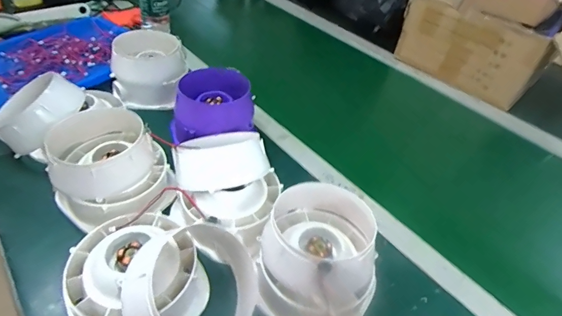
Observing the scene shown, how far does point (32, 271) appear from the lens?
427 millimetres

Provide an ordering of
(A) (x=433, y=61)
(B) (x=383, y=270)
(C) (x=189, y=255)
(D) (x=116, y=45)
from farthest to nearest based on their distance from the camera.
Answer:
(A) (x=433, y=61) > (D) (x=116, y=45) > (B) (x=383, y=270) > (C) (x=189, y=255)

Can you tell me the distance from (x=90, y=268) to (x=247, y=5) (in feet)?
4.00

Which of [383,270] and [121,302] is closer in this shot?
[121,302]

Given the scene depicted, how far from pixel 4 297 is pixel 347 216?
1.45 metres

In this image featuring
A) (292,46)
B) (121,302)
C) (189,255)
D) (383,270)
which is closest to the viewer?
(121,302)

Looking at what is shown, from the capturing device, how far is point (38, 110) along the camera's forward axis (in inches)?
19.52

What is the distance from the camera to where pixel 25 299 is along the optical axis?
412 millimetres

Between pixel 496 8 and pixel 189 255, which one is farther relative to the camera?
pixel 496 8

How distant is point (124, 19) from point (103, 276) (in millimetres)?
727

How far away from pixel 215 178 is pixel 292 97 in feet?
1.83

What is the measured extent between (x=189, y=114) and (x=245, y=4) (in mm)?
967

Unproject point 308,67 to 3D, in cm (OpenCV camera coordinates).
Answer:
(7.5, -24.8, 99.7)

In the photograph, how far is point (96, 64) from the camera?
2.450 feet

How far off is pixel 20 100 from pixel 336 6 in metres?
0.82

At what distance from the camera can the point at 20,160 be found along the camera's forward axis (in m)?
0.54

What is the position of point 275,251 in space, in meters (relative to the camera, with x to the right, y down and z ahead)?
(-0.006, 0.098, 0.407)

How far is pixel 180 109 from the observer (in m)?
0.57

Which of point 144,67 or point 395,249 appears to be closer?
point 395,249

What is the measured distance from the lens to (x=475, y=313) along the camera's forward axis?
452mm

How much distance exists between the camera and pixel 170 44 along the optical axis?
0.68 meters

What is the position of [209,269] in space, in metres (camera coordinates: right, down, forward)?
(-0.087, 0.134, 0.462)

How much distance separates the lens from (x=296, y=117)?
101.3 cm
